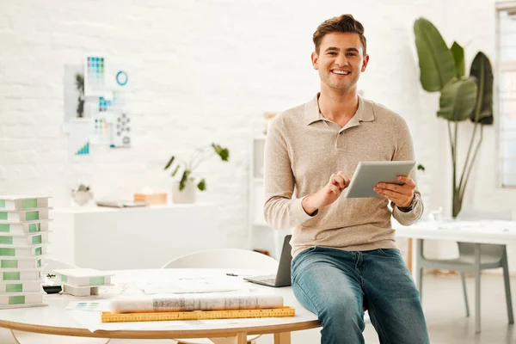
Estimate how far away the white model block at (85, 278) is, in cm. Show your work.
Edges: (55, 275), (111, 275)
Physical size: about 17.2 cm
Apparent size = 111 - 55 = 56 px
Focal length: about 780 px
Distance = focal length * physical size / apparent size = 780 * 17.2 / 56 = 239.6 cm
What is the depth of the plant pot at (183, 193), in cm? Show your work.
Edges: (172, 191), (196, 191)
Physical size: about 17.9 cm
Apparent size = 196 - 172 = 24 px
Distance = focal length * physical size / apparent size = 780 * 17.9 / 24 = 581.7 cm
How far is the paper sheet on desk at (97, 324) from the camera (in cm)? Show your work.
Edges: (73, 319), (190, 324)
Physical size: about 30.5 cm
Apparent size = sqrt((190 - 73)^2 + (324 - 319)^2) = 117 px
Distance = focal length * physical size / apparent size = 780 * 30.5 / 117 = 203.3 cm
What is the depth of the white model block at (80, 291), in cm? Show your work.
Edges: (62, 289), (98, 291)
Physical size: about 11.1 cm
Apparent size = sqrt((98 - 62)^2 + (291 - 289)^2) = 36 px
Distance = focal length * physical size / apparent size = 780 * 11.1 / 36 = 240.5 cm
